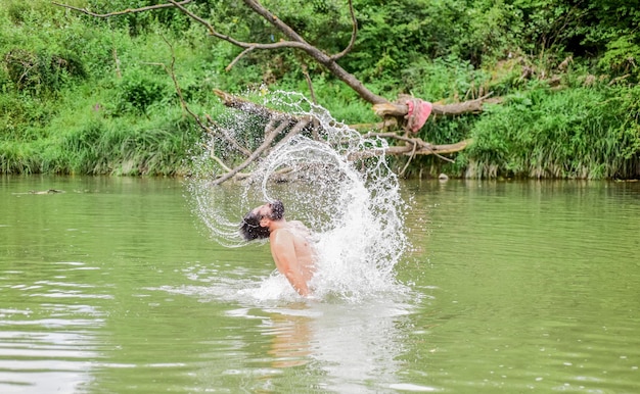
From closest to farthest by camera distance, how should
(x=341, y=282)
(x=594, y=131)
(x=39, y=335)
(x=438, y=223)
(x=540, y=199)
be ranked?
1. (x=39, y=335)
2. (x=341, y=282)
3. (x=438, y=223)
4. (x=540, y=199)
5. (x=594, y=131)

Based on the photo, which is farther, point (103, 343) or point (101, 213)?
point (101, 213)

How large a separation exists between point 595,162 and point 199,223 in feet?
41.7

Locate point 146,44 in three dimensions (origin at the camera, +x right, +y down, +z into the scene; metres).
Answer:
(-5.70, -5.03, 32.34)

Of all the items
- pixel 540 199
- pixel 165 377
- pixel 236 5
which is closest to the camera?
pixel 165 377

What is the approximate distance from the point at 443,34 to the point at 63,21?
1275cm

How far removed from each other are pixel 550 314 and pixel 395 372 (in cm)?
235

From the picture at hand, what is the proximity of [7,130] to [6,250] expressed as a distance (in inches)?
711

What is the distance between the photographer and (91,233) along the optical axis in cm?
1320

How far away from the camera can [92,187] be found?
2191 cm

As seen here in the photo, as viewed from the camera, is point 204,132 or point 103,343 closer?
point 103,343

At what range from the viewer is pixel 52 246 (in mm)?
11734

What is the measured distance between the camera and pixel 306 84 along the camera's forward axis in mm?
27906

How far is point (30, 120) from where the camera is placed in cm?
2928

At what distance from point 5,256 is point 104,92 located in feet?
64.7

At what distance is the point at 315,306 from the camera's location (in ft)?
26.8

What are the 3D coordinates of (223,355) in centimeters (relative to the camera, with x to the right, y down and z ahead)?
(-61, 101, 622)

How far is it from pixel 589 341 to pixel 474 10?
2353 cm

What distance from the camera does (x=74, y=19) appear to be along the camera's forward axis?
3272 cm

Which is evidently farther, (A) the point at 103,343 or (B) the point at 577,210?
(B) the point at 577,210

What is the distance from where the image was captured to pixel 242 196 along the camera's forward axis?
19297 millimetres

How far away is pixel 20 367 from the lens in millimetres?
5844

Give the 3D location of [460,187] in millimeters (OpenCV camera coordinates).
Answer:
(3172, -219, 22188)
